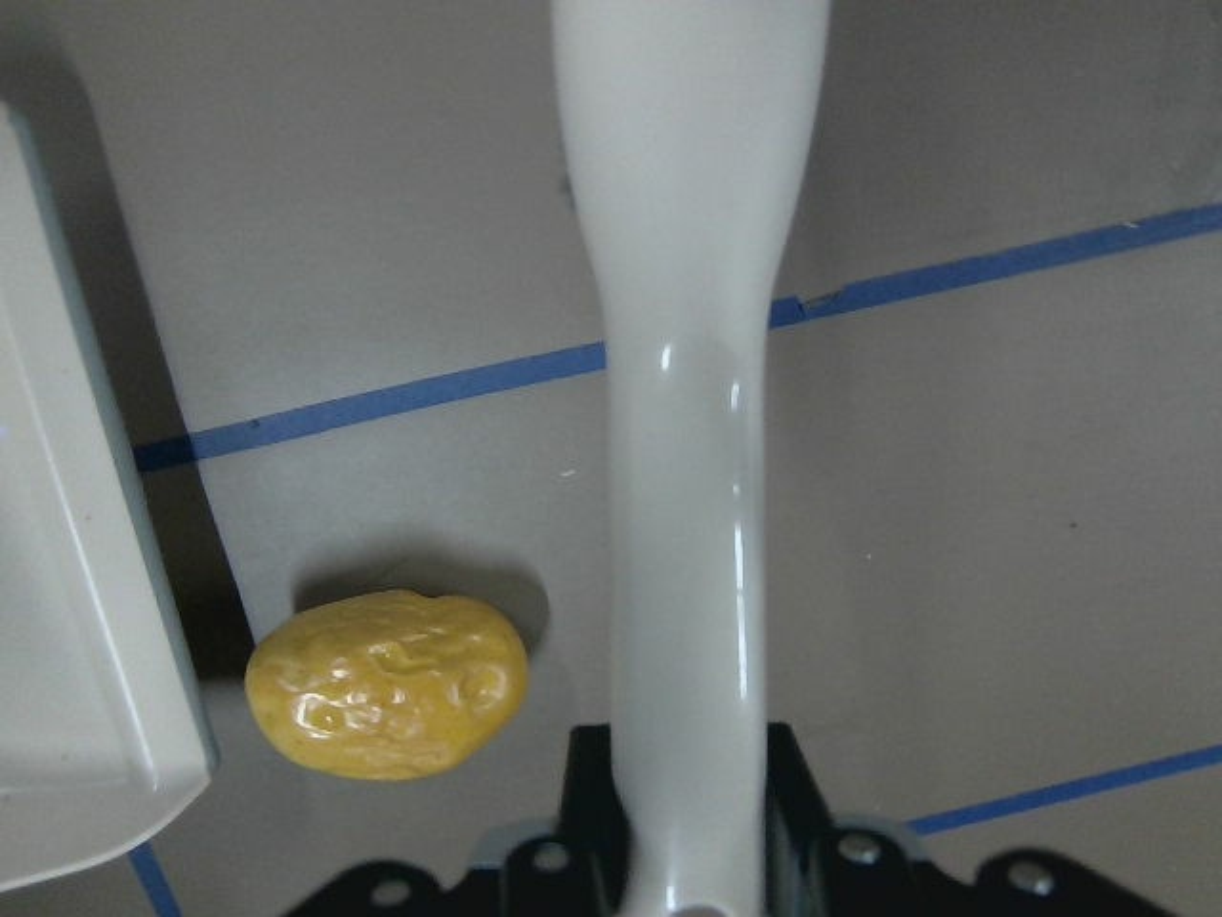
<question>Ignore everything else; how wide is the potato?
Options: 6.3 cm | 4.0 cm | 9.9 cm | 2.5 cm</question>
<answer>6.3 cm</answer>
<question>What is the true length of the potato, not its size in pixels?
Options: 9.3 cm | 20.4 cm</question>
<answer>9.3 cm</answer>
